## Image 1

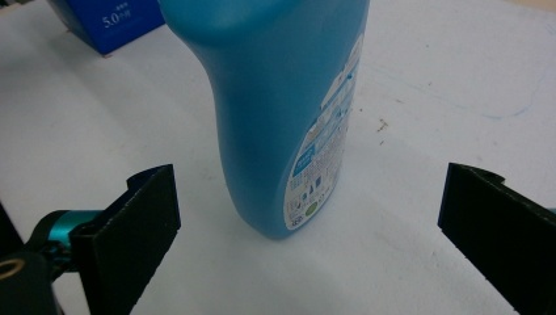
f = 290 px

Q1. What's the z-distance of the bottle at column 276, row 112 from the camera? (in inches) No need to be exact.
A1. 4 inches.

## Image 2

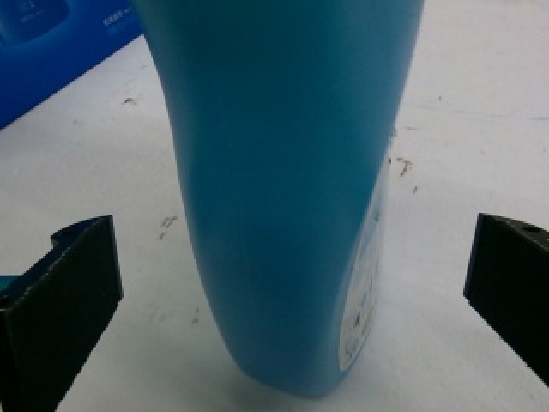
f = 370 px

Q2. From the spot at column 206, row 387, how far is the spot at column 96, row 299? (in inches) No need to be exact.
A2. 3 inches.

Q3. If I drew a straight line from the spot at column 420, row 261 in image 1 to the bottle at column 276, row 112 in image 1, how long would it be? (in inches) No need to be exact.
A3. 5 inches.

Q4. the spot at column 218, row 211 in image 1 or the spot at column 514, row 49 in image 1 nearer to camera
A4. The spot at column 218, row 211 in image 1.

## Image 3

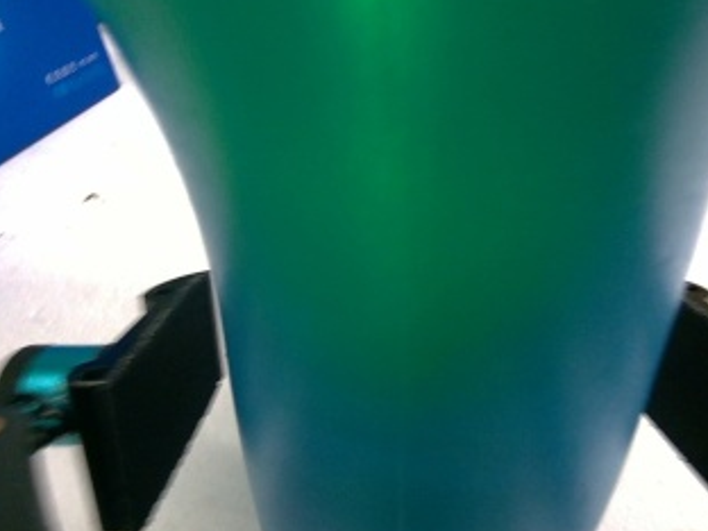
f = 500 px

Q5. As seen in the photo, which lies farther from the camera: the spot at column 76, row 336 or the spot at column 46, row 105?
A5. The spot at column 46, row 105.

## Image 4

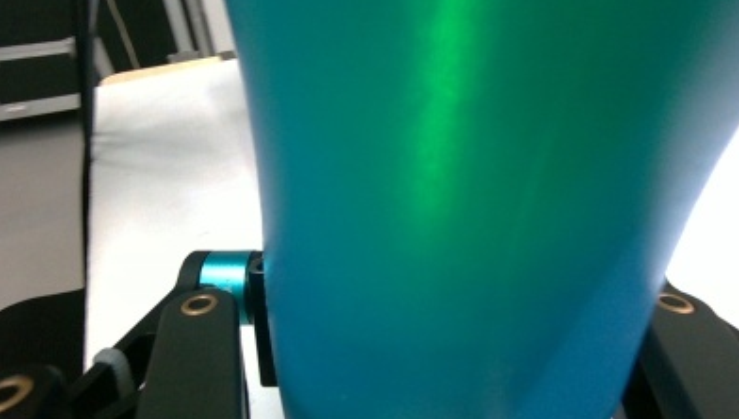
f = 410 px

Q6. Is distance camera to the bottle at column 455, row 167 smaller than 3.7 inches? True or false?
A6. True.

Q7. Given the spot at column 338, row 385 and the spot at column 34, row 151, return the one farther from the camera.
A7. The spot at column 34, row 151.

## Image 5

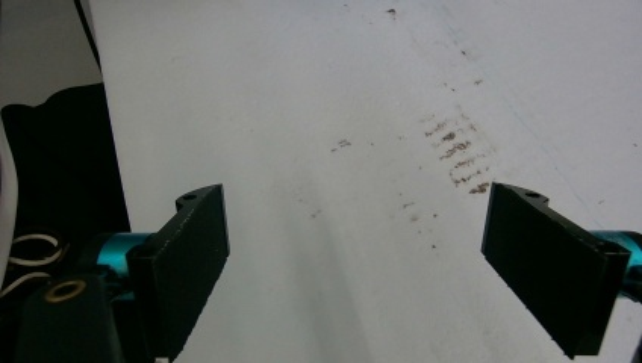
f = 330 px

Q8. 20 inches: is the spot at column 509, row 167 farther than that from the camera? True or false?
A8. False.

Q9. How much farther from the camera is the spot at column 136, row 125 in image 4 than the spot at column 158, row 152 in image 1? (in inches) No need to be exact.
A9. 5 inches.

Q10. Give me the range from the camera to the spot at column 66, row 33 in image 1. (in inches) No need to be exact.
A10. 14 inches.

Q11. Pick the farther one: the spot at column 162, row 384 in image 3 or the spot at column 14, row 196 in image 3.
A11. The spot at column 14, row 196 in image 3.

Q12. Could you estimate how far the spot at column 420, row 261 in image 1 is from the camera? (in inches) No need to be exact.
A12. 7 inches.

